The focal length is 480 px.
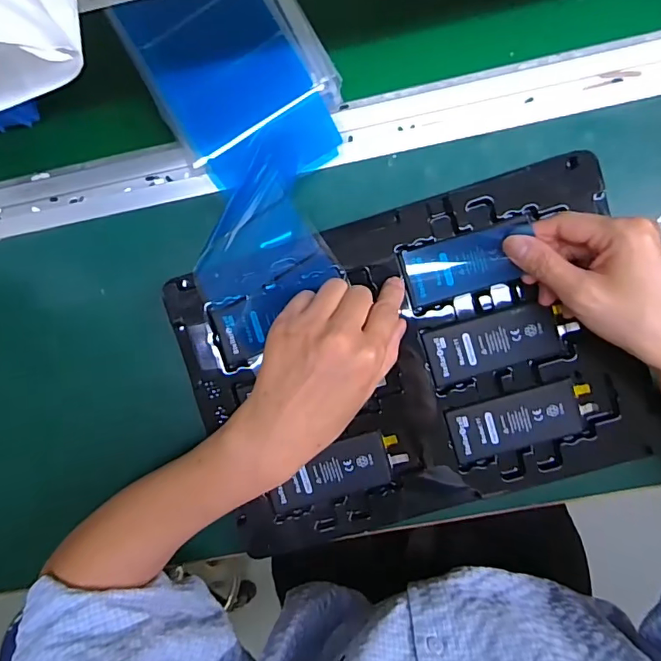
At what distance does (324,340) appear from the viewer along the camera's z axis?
28.6cm

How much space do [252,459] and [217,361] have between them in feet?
0.346

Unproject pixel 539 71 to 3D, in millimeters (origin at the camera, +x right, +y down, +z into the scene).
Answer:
(159, -197, 364)

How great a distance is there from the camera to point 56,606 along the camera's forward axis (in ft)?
1.016

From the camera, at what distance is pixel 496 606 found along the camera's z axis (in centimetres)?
34.2

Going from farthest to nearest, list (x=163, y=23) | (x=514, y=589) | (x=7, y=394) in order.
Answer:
1. (x=7, y=394)
2. (x=514, y=589)
3. (x=163, y=23)

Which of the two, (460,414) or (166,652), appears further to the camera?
(460,414)

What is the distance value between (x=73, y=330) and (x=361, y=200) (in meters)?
0.471

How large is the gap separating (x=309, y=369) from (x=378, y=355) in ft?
0.140

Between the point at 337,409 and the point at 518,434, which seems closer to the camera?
the point at 337,409

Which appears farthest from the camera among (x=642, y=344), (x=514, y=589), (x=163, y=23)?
(x=514, y=589)

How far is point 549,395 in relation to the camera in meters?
0.360

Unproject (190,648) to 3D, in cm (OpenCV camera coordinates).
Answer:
(-9.2, 20.9, 31.5)

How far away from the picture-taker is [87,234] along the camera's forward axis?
0.633m

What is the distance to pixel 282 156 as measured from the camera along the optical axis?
13.95 inches

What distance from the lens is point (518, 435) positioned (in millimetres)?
363

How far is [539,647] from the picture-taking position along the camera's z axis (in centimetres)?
30.3

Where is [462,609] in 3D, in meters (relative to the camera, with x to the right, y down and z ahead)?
(0.093, 0.196, 0.337)

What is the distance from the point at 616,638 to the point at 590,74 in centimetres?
41.1

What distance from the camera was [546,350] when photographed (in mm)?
358

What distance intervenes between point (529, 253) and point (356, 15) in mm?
214

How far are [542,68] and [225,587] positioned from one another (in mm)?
1120
